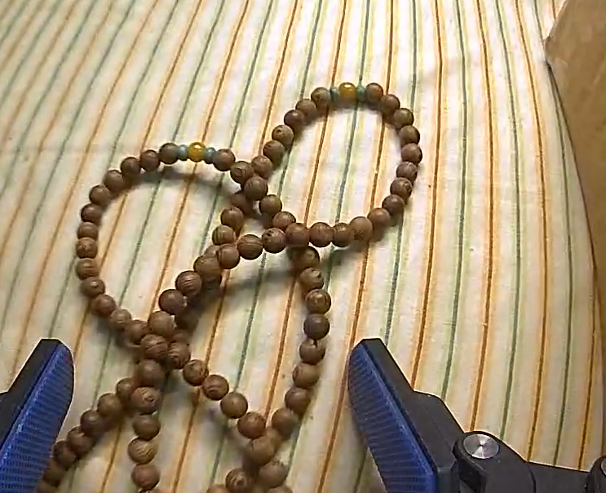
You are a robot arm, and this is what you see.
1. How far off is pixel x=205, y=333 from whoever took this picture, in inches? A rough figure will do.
~5 inches
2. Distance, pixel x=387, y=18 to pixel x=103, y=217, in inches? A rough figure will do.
~5 inches
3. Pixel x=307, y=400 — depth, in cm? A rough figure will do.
~12 centimeters
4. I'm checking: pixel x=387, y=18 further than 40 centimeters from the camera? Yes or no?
No
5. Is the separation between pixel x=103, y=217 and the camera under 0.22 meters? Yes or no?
Yes
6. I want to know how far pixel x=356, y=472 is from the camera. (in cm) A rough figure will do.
~12 centimeters
